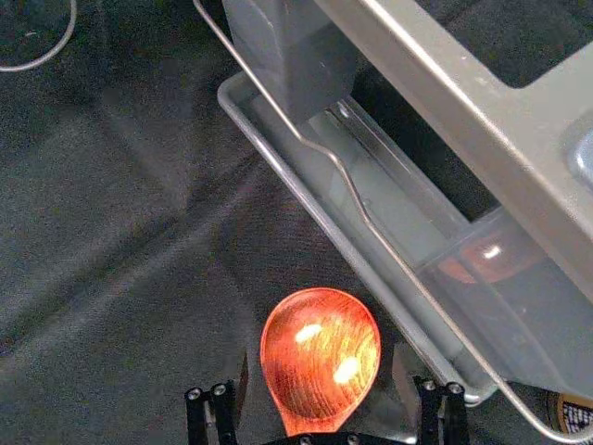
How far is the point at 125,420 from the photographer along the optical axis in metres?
0.197

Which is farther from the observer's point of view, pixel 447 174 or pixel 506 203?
pixel 447 174

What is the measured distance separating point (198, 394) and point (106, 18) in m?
0.284

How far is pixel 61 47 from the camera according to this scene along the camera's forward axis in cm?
26.7

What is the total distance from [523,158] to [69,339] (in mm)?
239

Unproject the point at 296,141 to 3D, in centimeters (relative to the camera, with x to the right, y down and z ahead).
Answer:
(0.0, -5.3, 23.6)

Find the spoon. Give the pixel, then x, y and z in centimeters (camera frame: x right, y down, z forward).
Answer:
(320,356), at (1.2, 6.9, 18.8)

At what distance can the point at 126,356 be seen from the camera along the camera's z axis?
0.673 feet

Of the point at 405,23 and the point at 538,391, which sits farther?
the point at 538,391

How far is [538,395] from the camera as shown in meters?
0.197

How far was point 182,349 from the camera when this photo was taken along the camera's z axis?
0.205 m

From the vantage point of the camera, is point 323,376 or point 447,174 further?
point 447,174

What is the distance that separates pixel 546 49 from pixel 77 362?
1.228ft

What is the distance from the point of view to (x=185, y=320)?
209mm

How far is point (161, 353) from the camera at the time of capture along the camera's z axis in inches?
8.05

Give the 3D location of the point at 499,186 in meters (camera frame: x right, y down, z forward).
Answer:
(0.039, -0.007, 0.070)

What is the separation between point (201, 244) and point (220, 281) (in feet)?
0.086

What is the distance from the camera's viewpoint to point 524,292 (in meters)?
0.099
